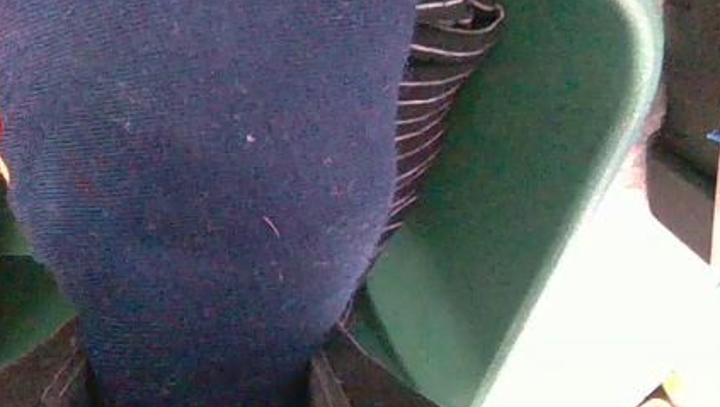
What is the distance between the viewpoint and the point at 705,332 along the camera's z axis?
0.385 meters

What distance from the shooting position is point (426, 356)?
205 mm

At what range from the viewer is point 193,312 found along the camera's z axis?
9.6 cm

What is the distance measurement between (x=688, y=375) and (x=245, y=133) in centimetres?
36.9

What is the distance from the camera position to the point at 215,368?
3.90 inches

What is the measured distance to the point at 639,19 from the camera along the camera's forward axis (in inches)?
5.24

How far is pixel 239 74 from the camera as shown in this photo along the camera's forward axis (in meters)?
0.092

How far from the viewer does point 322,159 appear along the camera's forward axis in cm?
9.8

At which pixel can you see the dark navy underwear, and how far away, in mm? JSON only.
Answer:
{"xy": [201, 138], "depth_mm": 91}

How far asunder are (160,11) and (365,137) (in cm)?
3.1

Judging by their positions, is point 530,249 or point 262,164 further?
point 530,249

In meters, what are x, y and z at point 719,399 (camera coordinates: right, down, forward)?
(0.187, 0.104, 0.426)

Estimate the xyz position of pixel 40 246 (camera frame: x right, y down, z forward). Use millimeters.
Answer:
(-45, 6, 97)

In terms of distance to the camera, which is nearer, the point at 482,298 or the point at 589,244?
the point at 482,298

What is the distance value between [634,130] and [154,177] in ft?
0.316

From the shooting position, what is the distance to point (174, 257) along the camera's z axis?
0.094 m

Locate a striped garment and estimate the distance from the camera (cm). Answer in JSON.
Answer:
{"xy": [438, 53], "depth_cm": 15.2}

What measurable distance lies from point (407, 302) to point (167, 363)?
12.4 centimetres

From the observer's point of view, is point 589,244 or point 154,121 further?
point 589,244
